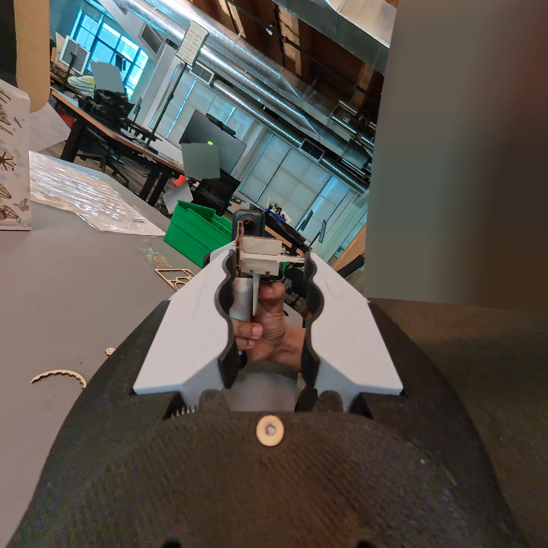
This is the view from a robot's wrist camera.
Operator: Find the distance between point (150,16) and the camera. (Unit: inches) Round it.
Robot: 180 inches
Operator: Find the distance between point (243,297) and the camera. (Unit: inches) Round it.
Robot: 10 inches
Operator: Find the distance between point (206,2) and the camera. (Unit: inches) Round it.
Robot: 164 inches
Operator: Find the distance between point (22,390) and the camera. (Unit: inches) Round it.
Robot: 6 inches
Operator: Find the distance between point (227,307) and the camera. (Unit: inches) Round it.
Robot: 4 inches
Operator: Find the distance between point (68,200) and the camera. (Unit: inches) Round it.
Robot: 17 inches
